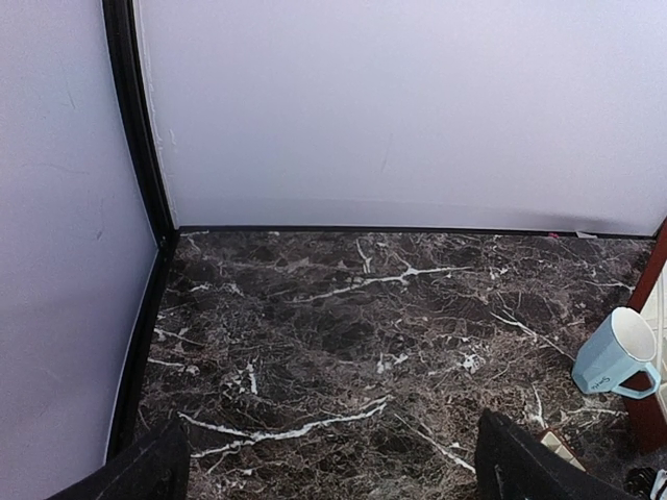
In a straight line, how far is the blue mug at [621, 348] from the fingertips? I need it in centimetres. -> 39.7
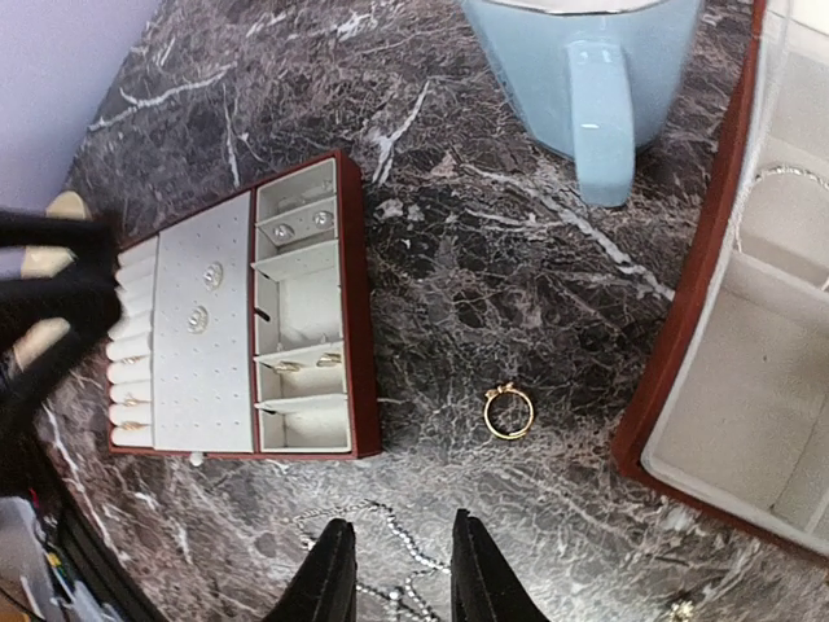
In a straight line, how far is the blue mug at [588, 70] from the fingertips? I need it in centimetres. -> 12.2
